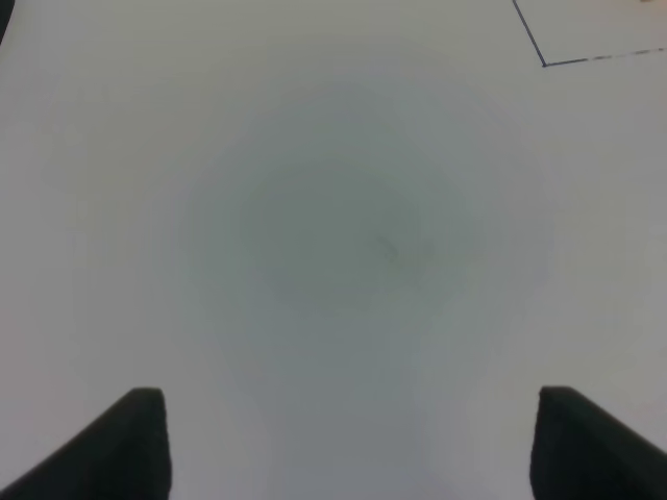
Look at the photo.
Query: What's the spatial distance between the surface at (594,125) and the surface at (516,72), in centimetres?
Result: 7.8 centimeters
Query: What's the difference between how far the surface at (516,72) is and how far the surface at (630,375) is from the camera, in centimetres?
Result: 14.7 centimeters
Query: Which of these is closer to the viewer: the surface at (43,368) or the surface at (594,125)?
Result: the surface at (43,368)
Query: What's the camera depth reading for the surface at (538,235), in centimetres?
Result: 42.2 centimeters
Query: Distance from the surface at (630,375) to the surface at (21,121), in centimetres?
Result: 48.4 centimeters
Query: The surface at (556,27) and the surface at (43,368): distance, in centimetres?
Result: 47.1 centimeters
